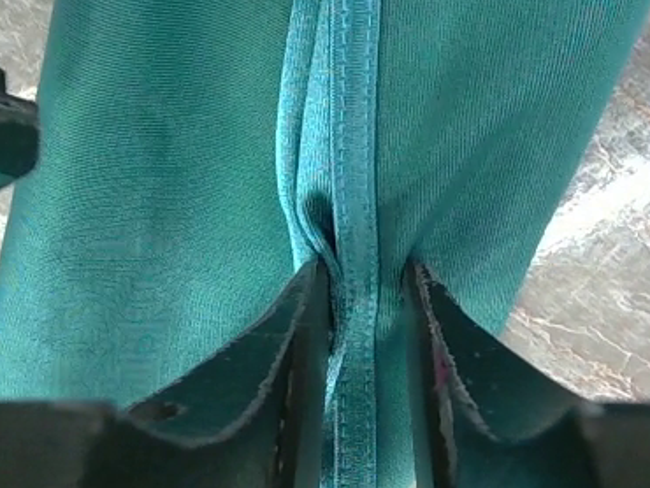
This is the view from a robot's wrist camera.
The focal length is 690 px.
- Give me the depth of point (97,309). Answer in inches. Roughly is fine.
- I'd say 6 in.
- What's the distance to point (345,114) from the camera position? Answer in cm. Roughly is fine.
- It's about 13 cm away.
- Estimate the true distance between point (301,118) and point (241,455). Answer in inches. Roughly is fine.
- approx 3 in
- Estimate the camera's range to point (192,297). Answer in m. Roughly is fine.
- About 0.16 m.
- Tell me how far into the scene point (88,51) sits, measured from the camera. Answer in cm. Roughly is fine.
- I'd say 13 cm.
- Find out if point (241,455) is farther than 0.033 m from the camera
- Yep.
